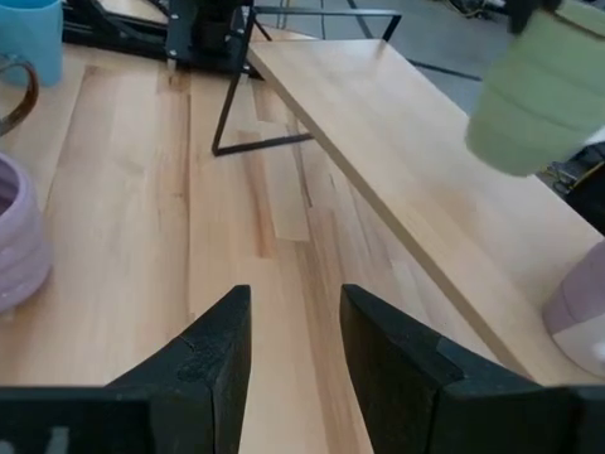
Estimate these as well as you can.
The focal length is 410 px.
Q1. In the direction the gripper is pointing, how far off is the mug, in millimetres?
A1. 182 mm

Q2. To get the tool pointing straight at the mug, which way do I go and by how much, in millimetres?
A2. right 176 mm; up 46 mm

